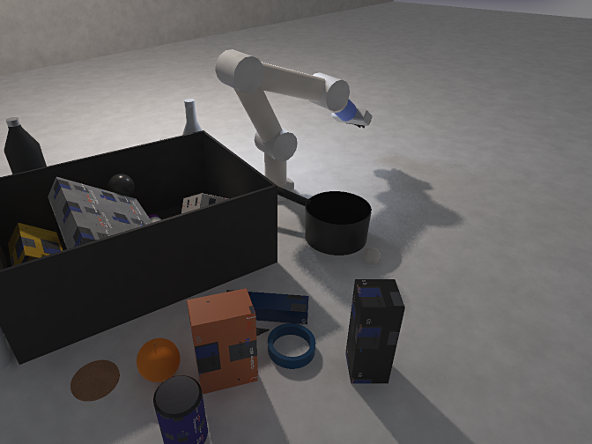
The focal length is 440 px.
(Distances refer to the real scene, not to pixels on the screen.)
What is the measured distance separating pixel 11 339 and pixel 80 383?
15.6 cm

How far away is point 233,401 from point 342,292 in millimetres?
362

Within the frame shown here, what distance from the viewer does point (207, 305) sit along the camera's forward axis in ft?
2.362

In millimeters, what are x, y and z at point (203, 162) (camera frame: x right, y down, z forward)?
(-277, -179, 1293)

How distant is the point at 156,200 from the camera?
125.9cm

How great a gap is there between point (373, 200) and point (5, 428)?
1074mm

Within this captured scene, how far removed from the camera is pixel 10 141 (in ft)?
3.502

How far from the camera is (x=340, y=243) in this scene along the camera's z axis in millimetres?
1108

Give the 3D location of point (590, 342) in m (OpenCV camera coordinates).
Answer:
(0.583, 0.239, 0.919)

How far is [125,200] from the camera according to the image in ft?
3.510

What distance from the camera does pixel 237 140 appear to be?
174.4cm

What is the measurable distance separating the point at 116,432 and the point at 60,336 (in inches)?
9.66

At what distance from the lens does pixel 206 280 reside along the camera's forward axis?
990mm

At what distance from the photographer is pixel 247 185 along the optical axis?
43.20 inches

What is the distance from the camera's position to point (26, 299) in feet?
2.480

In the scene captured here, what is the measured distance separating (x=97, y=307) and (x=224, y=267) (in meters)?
0.287

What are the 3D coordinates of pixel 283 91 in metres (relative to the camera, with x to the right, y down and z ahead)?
(-0.035, -0.356, 1.185)

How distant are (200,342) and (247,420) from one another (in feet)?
0.539
